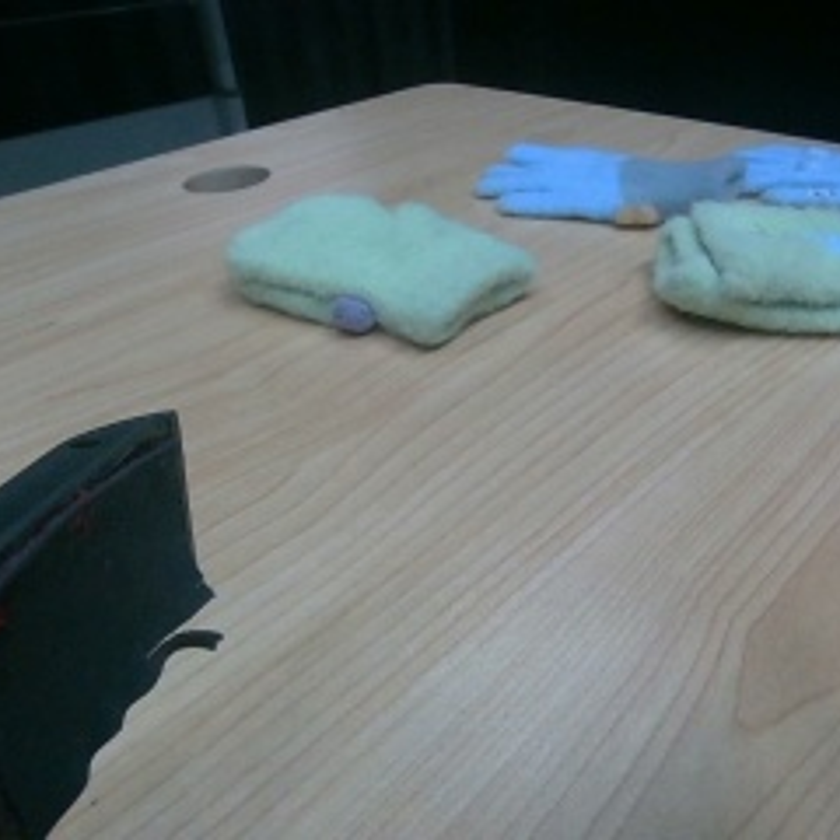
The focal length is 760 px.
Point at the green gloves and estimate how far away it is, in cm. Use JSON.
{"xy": [379, 264], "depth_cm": 28.2}
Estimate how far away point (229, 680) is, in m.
0.156
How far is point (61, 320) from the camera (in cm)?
29.9
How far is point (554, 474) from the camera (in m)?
0.206
